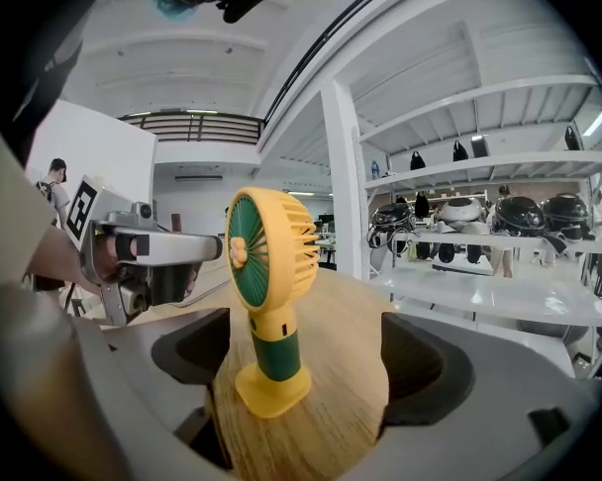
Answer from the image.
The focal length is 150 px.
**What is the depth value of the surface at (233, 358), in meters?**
The surface at (233, 358) sits about 0.125 meters away.

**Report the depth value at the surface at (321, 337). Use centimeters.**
About 15.6 centimeters from the camera.

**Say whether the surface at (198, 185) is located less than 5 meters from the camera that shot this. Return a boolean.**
true

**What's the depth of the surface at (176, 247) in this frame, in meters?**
Around 0.114 meters.

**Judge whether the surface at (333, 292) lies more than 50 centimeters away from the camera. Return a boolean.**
false

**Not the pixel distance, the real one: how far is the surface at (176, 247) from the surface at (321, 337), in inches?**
They're about 7.0 inches apart.

